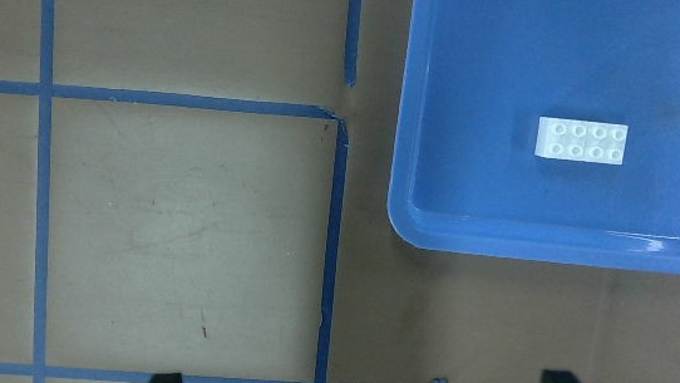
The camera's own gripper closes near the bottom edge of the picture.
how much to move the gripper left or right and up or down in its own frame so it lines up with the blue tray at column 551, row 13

right by 6.8 inches, up by 5.8 inches

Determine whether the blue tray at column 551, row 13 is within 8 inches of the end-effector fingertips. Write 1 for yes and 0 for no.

0

